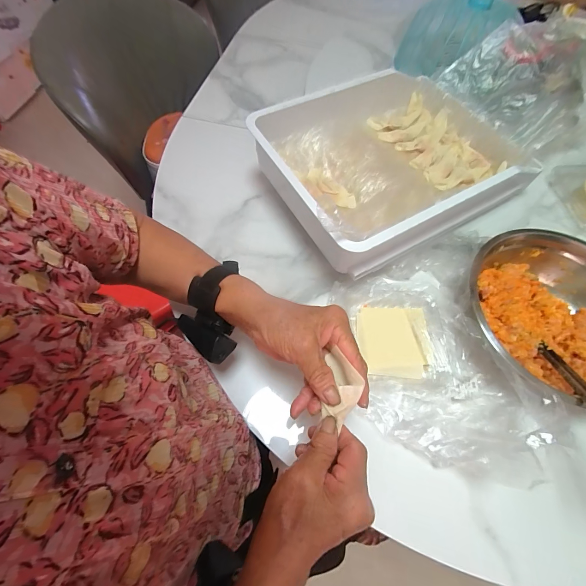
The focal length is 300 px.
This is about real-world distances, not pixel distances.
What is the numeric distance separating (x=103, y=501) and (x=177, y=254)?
0.700ft

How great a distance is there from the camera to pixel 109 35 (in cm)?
72.2

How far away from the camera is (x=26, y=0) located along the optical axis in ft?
5.358

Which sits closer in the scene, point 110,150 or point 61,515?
point 61,515

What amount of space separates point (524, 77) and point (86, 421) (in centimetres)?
71.6

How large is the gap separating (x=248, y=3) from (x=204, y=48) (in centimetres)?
34.3

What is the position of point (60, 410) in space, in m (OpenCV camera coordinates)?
(-0.139, 0.070, 0.179)

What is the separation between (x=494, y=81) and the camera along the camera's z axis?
1.616ft

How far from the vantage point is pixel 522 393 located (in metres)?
0.313

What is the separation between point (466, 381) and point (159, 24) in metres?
1.055

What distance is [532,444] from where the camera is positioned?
0.250 meters

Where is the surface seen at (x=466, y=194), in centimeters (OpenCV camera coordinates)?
(21.6, -12.2, 37.5)

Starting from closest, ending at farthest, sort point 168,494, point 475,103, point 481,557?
1. point 168,494
2. point 481,557
3. point 475,103

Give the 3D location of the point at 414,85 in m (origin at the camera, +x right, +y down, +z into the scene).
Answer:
(0.215, -0.366, 0.530)

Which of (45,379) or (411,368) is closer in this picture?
(45,379)

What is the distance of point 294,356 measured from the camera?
0.827ft

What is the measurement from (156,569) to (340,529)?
125mm

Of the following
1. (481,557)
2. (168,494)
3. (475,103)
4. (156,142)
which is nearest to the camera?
(168,494)

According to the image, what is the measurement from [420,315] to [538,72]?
438mm

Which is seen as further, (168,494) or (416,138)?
(416,138)

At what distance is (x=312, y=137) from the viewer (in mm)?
476

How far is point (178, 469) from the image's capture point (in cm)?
22.2

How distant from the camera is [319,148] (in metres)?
0.480
